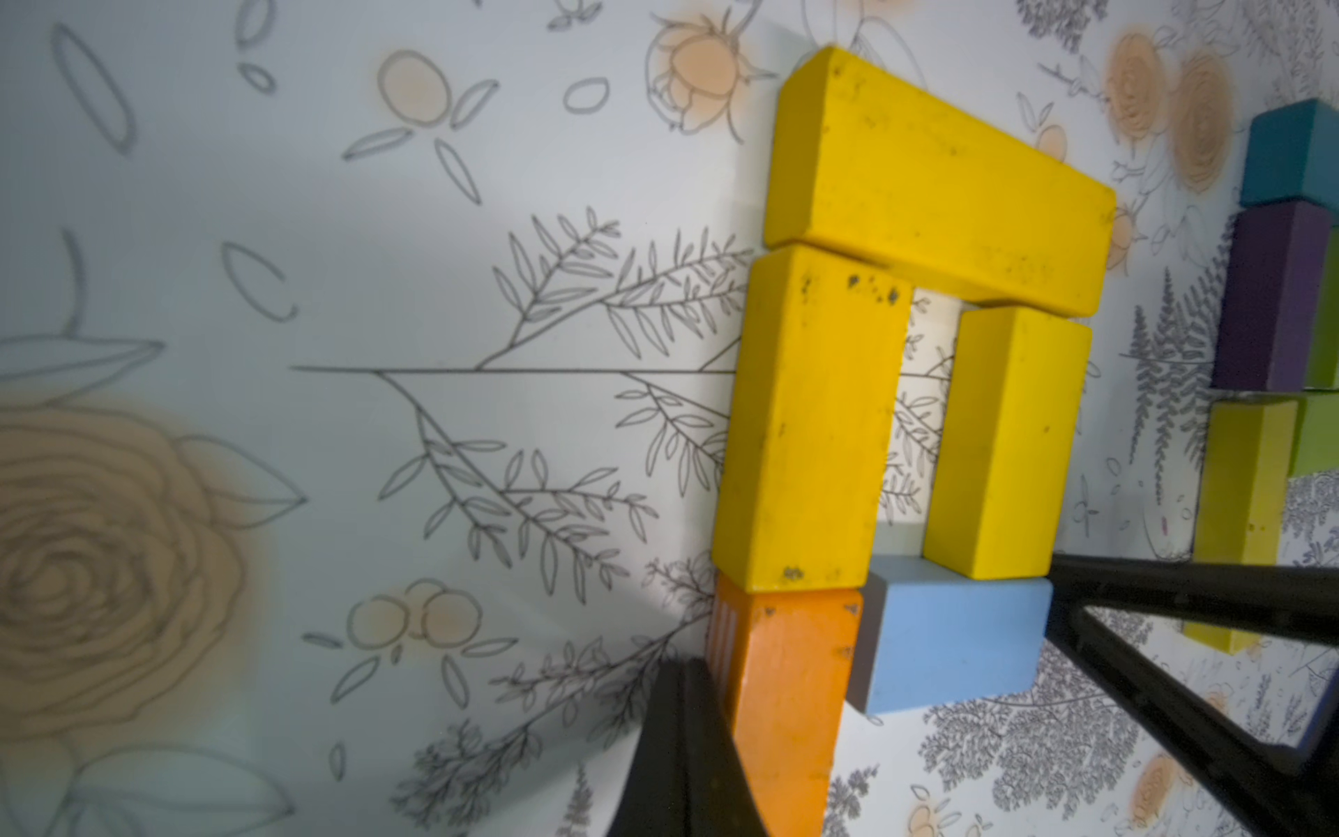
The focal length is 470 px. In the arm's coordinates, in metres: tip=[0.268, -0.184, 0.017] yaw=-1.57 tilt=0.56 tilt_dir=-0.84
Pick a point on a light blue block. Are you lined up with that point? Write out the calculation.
Light blue block: pixel (950, 632)
Going straight down, the gripper lands at: (672, 676)
Error right in the picture: about 0.062 m
Error up in the picture: about 0.003 m
Picture right, in the arm's axes = (cos(yaw), sin(yaw)) = (cos(-1.57), sin(-1.57)) = (0.001, -1.000)
Picture up, in the arm's axes = (-sin(yaw), cos(yaw)) = (1.000, 0.001)
Move = error right * picture right + error up * picture up = 0.062 * (0.001, -1.000) + 0.003 * (1.000, 0.001) = (0.003, -0.062) m
New position = tip + move = (0.268, -0.184) + (0.003, -0.062) = (0.271, -0.246) m
Distance to move = sqrt(0.003^2 + (-0.062)^2) = 0.062 m
Lined up (within 0.02 m)? 0.062 >= 0.02, so no
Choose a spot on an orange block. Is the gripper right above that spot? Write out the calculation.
Orange block: pixel (778, 637)
Going straight down, the gripper lands at: (672, 676)
Error right in the picture: about 0.015 m
Error up in the picture: about 0.012 m
Picture right, in the arm's axes = (cos(yaw), sin(yaw)) = (cos(-1.57), sin(-1.57)) = (0.001, -1.000)
Picture up, in the arm's axes = (-sin(yaw), cos(yaw)) = (1.000, 0.001)
Move = error right * picture right + error up * picture up = 0.015 * (0.001, -1.000) + 0.012 * (1.000, 0.001) = (0.012, -0.015) m
New position = tip + move = (0.268, -0.184) + (0.012, -0.015) = (0.280, -0.199) m
Distance to move = sqrt(0.012^2 + (-0.015)^2) = 0.019 m
Lined up (within 0.02 m)? 0.019 < 0.02, so yes
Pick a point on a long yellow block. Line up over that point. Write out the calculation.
Long yellow block: pixel (1020, 364)
Going straight down, the gripper lands at: (672, 676)
Error right in the picture: about 0.080 m
Error up in the picture: about 0.059 m
Picture right, in the arm's axes = (cos(yaw), sin(yaw)) = (cos(-1.57), sin(-1.57)) = (0.001, -1.000)
Picture up, in the arm's axes = (-sin(yaw), cos(yaw)) = (1.000, 0.001)
Move = error right * picture right + error up * picture up = 0.080 * (0.001, -1.000) + 0.059 * (1.000, 0.001) = (0.059, -0.080) m
New position = tip + move = (0.268, -0.184) + (0.059, -0.080) = (0.327, -0.264) m
Distance to move = sqrt(0.059^2 + (-0.080)^2) = 0.099 m
Already lined up (within 0.02 m)? 0.099 >= 0.02, so no
